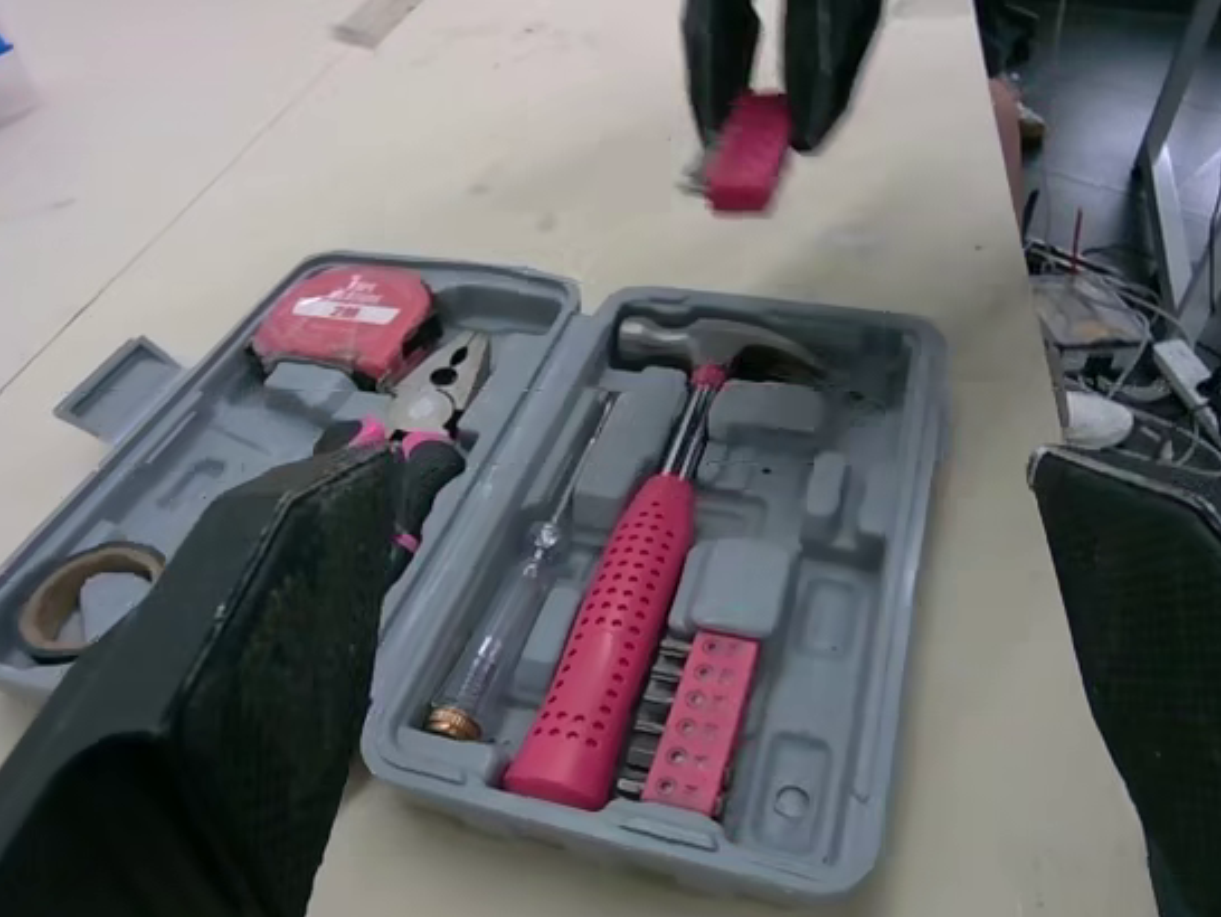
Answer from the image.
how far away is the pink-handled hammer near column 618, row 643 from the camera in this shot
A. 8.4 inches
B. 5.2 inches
A
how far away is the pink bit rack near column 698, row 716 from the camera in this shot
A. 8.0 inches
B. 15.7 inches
A
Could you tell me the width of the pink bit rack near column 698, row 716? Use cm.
1.6 centimetres
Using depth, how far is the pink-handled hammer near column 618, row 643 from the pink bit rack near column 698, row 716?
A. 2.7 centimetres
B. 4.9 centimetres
A
